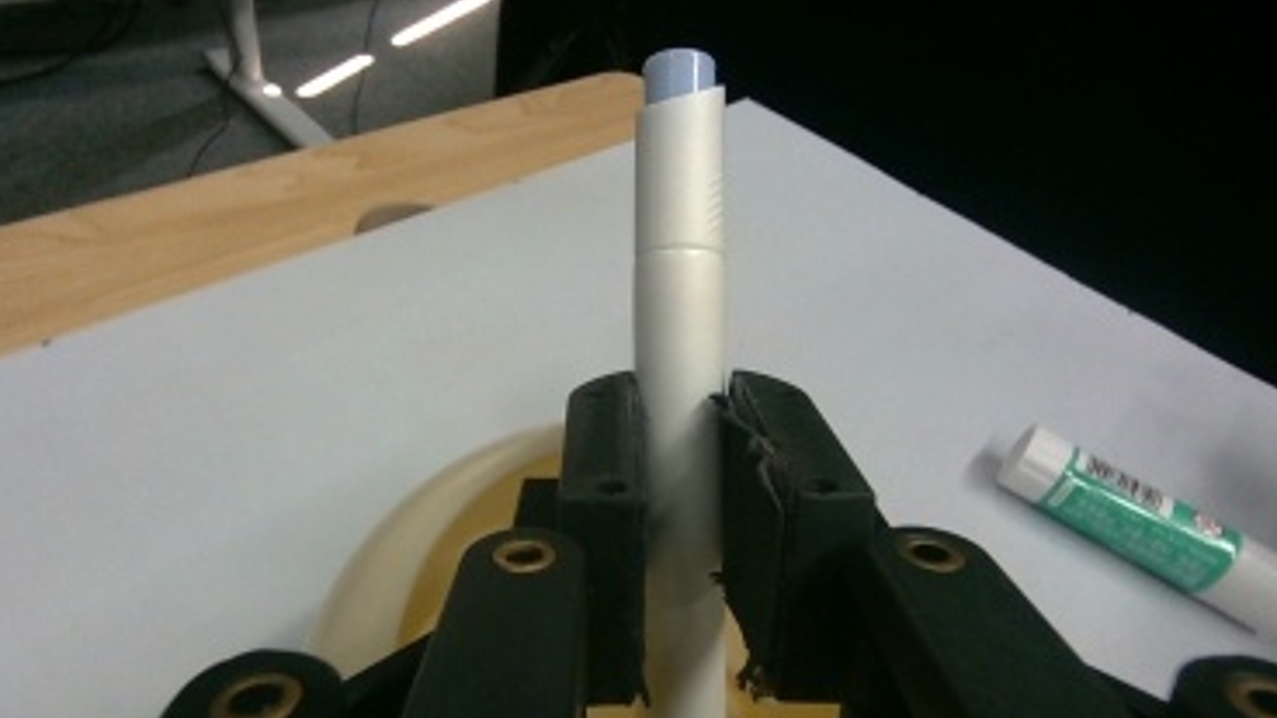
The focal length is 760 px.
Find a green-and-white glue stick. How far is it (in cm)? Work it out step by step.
Pixel: (1150, 525)
Edge pixels: (1141, 568), (1178, 501)
Size in the image = √((1178 − 1141)² + (568 − 501)²) = 77 px
Real size ≈ 2.5 cm
Distance = focal length × real size ÷ size in the image = 760 × 2.5 ÷ 77 = 24.7 cm
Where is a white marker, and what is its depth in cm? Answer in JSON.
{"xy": [678, 126], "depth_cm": 9.4}
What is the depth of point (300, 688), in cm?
6.1
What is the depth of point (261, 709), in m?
0.060
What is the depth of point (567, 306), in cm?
29.9
